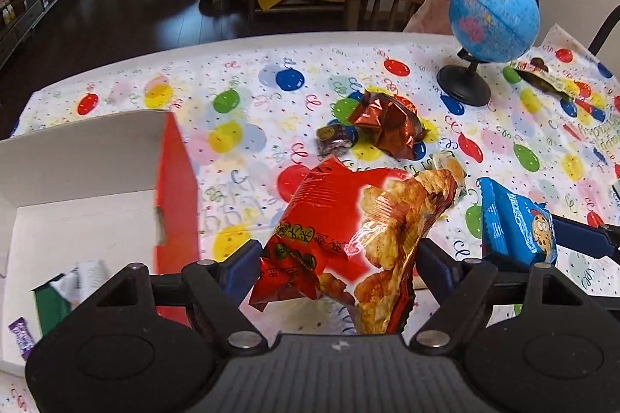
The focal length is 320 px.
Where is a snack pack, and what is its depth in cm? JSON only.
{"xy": [343, 241], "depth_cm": 12.2}
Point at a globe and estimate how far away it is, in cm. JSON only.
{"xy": [493, 11], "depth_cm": 33.8}
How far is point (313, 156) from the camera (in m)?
0.365
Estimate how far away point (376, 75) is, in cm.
47.6
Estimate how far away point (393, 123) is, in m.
0.353
